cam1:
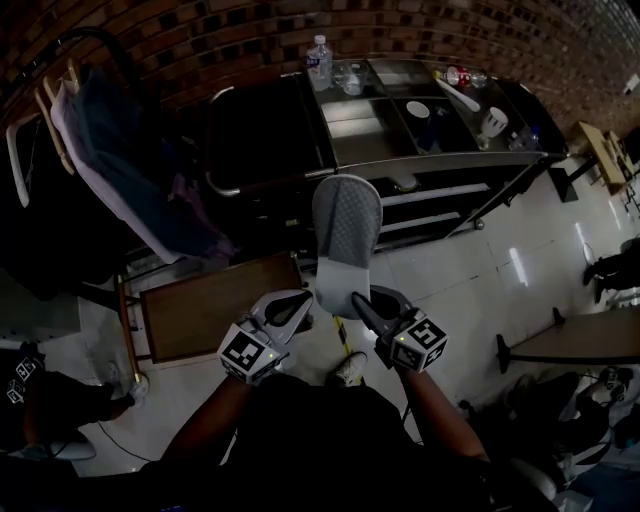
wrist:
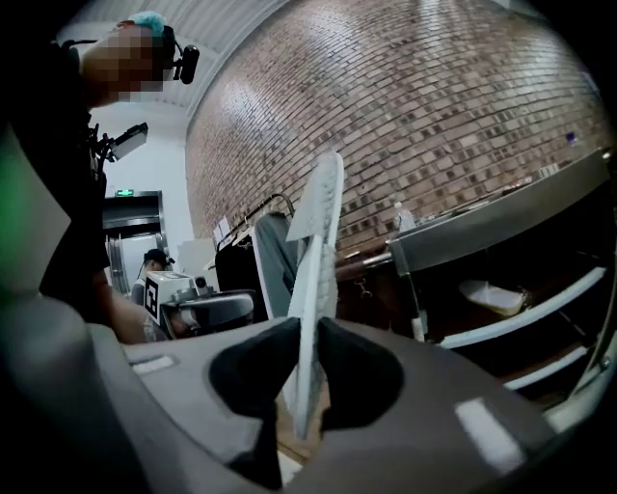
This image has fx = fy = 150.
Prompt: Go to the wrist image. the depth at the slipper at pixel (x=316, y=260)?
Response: Around 11.2 centimetres.

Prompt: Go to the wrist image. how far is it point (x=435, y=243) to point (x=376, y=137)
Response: Around 72.3 centimetres.

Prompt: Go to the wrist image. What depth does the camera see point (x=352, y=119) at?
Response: Around 69.2 centimetres.

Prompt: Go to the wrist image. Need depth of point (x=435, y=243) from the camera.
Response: Around 23.9 centimetres.

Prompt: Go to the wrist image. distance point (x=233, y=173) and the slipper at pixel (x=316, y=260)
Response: Around 171.1 centimetres.

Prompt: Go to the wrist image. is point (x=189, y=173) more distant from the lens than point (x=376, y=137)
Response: Yes.

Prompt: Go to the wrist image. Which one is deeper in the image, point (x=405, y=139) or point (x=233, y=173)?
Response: Point (x=233, y=173).

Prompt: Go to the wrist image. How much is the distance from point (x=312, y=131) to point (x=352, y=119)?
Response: Around 27.6 centimetres.

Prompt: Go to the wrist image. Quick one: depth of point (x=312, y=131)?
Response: Around 83.8 centimetres.

